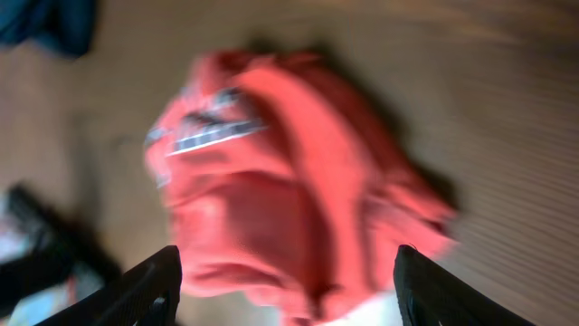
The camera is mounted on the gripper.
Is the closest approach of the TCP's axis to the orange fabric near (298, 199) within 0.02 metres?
no
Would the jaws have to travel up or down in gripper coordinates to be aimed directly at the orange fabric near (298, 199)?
down
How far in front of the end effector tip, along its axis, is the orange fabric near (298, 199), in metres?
0.10 metres
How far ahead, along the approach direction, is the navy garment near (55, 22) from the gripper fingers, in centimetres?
30 centimetres
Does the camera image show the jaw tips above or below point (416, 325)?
above
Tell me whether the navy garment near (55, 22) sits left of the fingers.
yes
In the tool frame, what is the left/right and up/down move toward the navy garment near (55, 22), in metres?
0.27 metres to the left, 0.08 metres up
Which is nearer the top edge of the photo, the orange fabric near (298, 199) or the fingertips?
the orange fabric near (298, 199)
